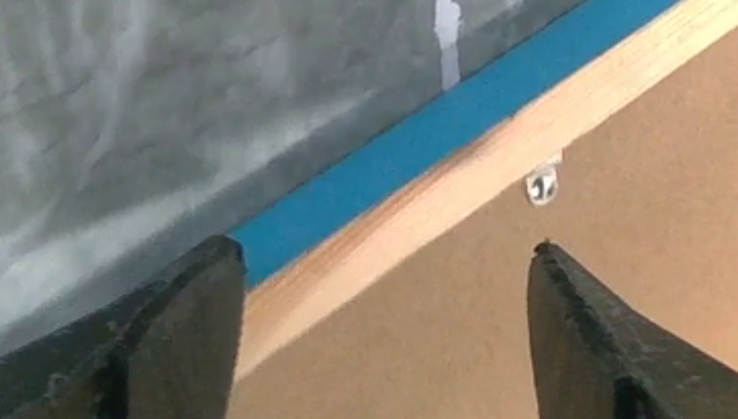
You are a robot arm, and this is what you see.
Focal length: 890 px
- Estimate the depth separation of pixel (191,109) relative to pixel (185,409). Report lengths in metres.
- 0.043 m
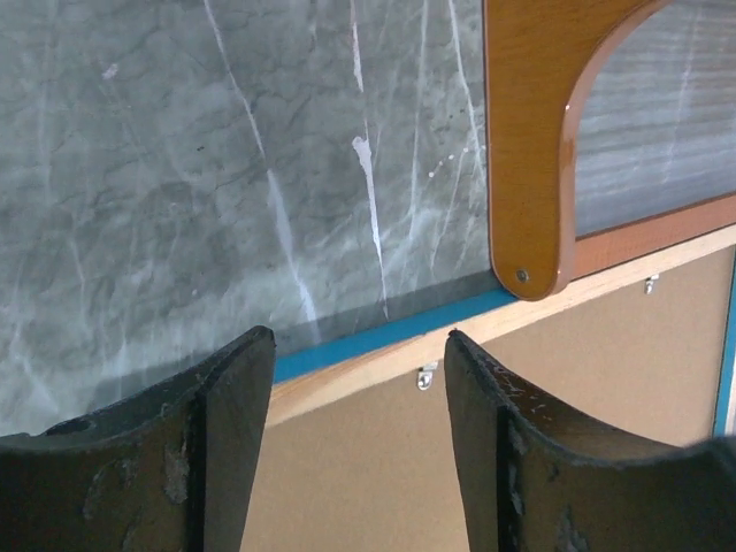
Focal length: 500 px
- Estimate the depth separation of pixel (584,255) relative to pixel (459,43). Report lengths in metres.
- 0.037 m
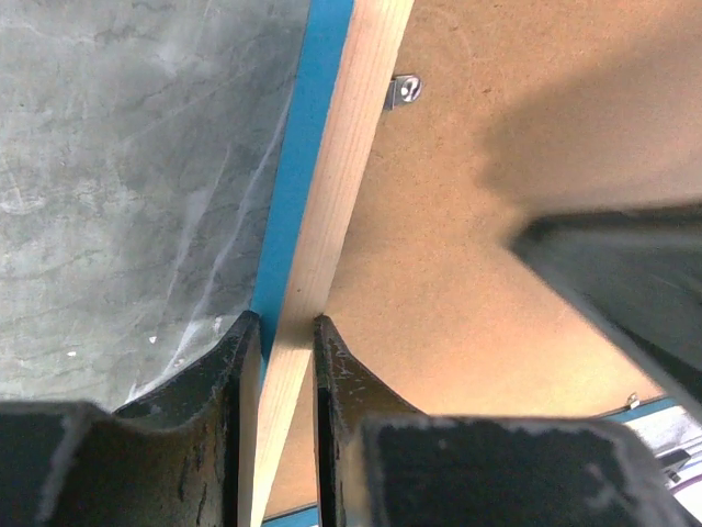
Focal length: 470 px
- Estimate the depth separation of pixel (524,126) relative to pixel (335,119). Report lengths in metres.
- 0.043 m
